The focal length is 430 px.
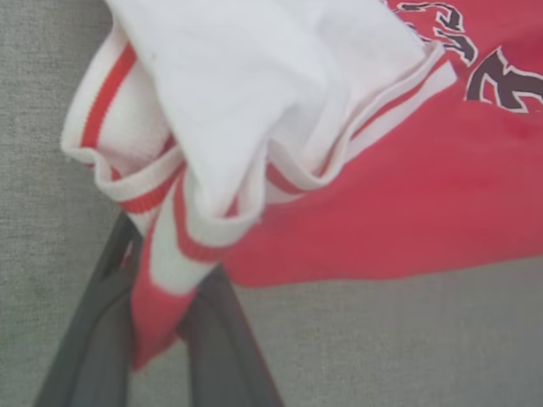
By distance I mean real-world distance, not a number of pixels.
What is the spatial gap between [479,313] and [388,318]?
2.36 inches

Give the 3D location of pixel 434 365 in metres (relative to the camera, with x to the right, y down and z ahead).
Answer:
(0.077, 0.078, 0.234)

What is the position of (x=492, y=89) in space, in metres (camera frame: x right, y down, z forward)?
(0.113, -0.060, 0.249)

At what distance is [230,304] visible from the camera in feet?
0.246

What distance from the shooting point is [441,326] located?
9.40 inches

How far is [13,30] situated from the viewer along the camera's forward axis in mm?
153

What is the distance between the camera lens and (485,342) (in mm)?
253

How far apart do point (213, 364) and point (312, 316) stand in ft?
0.455

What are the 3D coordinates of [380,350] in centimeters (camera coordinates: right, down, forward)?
(4.9, 6.8, 21.9)

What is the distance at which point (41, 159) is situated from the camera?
0.150m

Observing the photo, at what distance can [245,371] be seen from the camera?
6.6 cm

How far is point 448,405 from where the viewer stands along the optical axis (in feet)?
0.776

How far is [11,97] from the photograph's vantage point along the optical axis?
0.148 meters

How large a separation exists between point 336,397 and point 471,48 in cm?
18.7

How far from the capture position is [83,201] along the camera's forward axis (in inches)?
6.10

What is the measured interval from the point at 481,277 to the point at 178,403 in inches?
6.80
